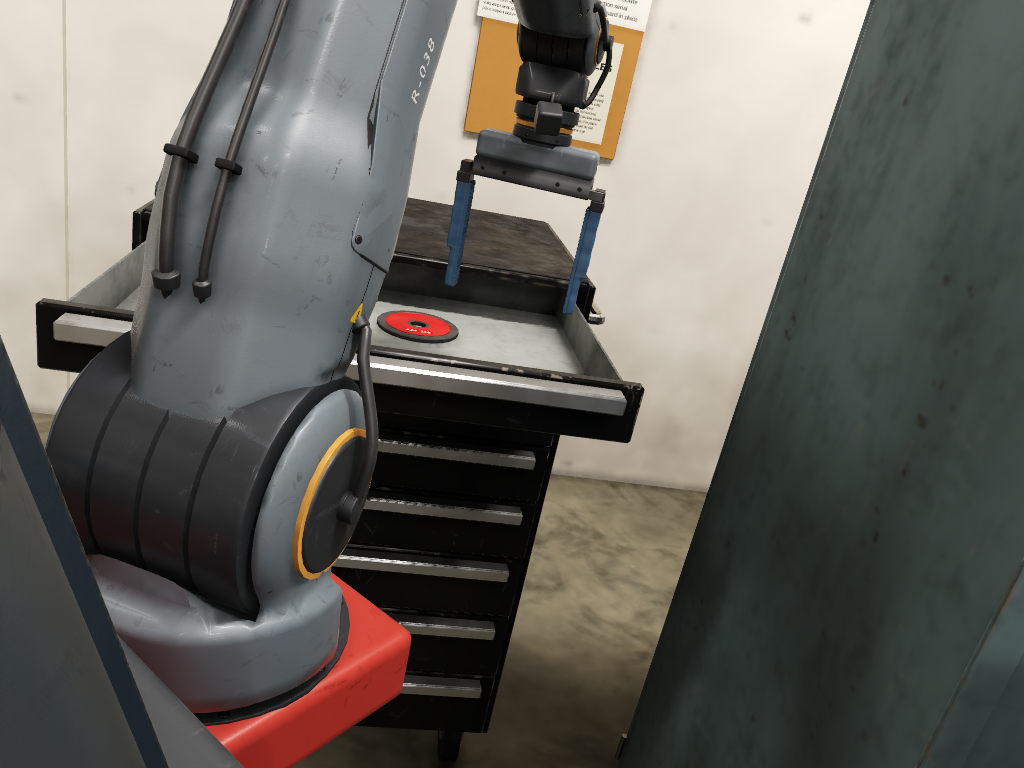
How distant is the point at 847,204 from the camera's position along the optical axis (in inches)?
36.04

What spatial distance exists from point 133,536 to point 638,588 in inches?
81.47

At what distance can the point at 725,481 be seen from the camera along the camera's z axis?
1120 millimetres

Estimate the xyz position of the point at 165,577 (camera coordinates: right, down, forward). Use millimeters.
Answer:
(-162, 91, 374)

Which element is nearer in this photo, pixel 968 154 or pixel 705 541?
pixel 968 154

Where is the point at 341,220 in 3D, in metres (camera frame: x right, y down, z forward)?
(-0.077, -0.073, 0.359)

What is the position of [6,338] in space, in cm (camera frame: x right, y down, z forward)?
(-153.3, -13.8, 242.5)

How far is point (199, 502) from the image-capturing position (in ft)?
1.130

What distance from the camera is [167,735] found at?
254 millimetres

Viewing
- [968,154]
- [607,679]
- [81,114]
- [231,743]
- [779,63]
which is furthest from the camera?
[779,63]

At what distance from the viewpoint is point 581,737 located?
1.734 metres

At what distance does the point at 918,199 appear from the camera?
79.4 cm

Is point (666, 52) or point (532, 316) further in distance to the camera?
point (666, 52)

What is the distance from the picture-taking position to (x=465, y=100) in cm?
230.6

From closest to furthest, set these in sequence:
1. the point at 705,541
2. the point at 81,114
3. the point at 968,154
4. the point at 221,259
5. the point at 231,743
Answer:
the point at 221,259
the point at 231,743
the point at 968,154
the point at 705,541
the point at 81,114

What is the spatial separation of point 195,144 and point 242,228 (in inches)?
1.72

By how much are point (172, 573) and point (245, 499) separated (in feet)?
0.202

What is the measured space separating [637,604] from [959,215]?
167.3 cm

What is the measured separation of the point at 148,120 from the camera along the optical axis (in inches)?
87.86

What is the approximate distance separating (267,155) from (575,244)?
7.281 ft

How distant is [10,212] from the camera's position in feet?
7.498

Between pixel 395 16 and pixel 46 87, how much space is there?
226.3 cm

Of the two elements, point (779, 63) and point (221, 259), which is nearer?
point (221, 259)
